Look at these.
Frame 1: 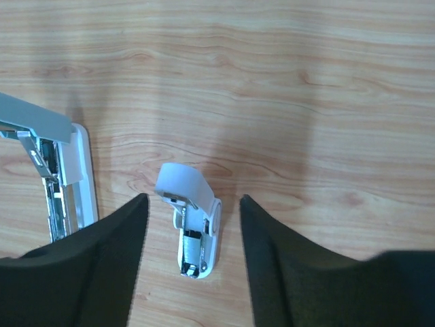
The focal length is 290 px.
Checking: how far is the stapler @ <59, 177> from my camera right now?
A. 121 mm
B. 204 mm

B

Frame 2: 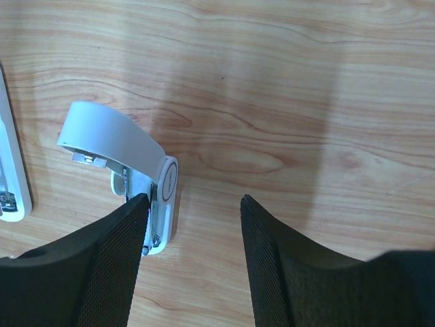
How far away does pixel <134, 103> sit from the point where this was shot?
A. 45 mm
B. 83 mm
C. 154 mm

C

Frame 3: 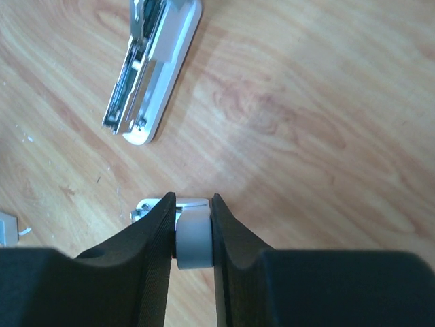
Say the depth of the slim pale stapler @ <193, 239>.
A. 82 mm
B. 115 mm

B

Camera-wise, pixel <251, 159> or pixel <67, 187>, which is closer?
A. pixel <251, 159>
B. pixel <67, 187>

A

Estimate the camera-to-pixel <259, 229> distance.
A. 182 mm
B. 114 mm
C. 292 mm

A

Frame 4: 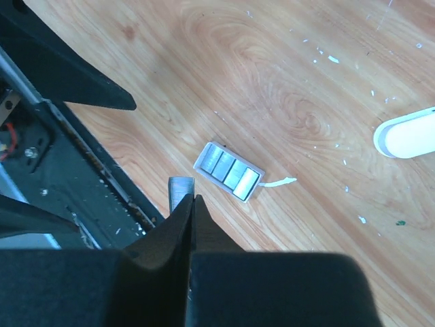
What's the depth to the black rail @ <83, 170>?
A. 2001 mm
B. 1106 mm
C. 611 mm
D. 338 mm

D

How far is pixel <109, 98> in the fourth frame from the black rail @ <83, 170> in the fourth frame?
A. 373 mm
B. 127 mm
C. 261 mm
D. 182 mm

D

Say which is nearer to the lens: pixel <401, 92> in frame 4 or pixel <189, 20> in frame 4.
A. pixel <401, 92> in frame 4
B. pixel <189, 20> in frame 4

A

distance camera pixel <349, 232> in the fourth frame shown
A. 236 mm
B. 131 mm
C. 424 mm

A

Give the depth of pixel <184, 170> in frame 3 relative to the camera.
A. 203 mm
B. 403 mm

A

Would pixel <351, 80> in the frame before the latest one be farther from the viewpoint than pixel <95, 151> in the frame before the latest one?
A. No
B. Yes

A

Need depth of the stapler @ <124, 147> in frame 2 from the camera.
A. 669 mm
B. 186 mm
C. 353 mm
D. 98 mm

D

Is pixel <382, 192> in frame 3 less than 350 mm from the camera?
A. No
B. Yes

B

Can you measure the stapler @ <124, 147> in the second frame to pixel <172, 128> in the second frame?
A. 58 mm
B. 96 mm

A

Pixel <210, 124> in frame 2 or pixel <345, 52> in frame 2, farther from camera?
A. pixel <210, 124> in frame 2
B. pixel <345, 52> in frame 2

A

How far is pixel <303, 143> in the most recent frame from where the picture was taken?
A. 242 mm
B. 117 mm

A

